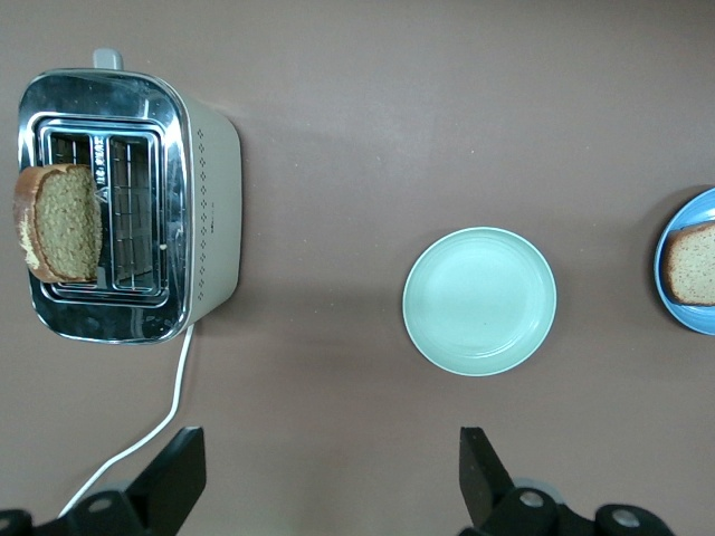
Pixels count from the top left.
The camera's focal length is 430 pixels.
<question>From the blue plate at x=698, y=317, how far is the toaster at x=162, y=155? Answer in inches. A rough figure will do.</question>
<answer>~26 inches</answer>
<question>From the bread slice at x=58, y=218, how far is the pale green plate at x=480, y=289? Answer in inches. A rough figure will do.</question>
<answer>~19 inches</answer>
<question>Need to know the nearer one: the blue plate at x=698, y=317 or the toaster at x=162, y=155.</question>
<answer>the toaster</answer>
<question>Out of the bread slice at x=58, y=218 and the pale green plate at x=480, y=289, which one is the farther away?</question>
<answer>the pale green plate</answer>
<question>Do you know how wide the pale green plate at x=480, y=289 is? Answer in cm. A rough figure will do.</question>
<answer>~20 centimeters</answer>
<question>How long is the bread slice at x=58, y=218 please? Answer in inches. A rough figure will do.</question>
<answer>~4 inches</answer>
